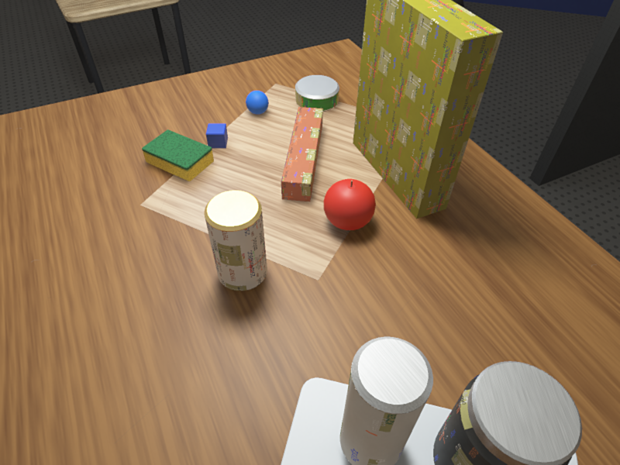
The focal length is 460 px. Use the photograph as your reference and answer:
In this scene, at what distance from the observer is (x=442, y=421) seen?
1.338 feet

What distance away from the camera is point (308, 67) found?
1.000 m

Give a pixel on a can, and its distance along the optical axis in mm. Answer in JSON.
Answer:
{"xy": [317, 92], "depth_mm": 863}

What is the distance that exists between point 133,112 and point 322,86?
36.1 cm

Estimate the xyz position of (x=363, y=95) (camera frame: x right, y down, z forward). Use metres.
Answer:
(0.085, -0.216, 0.725)

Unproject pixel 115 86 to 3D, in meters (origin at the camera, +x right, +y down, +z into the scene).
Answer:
(-0.945, -0.708, 2.231)

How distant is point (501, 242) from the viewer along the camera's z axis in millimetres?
660

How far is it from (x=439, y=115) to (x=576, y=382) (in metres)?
0.346

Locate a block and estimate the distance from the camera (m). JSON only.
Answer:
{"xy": [217, 136], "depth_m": 0.781}

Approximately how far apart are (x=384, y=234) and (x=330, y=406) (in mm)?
310

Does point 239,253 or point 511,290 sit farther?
point 511,290

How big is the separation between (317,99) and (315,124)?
0.092 m

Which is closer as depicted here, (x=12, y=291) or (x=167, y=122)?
(x=12, y=291)

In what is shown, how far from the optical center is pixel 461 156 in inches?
24.75

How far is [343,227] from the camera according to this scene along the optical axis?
646 millimetres

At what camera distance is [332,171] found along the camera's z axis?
2.501 ft

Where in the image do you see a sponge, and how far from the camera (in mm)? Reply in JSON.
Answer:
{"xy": [178, 155], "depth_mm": 739}

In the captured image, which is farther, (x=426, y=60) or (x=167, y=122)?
(x=167, y=122)

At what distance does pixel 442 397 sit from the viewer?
0.505 meters

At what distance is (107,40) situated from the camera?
255.7 cm
